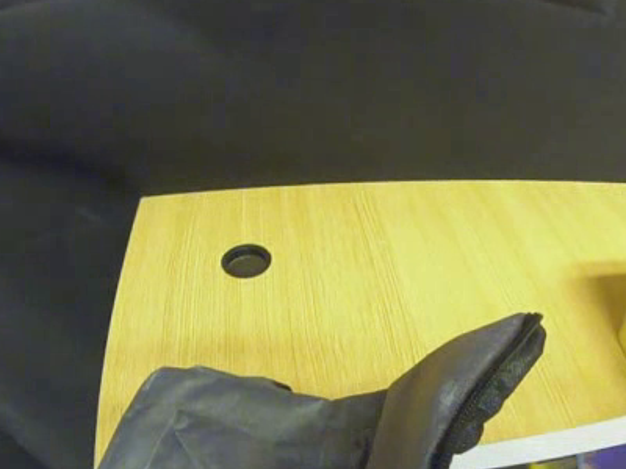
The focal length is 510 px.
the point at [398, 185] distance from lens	710 mm
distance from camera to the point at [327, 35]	520 mm
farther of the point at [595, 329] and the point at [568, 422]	the point at [595, 329]
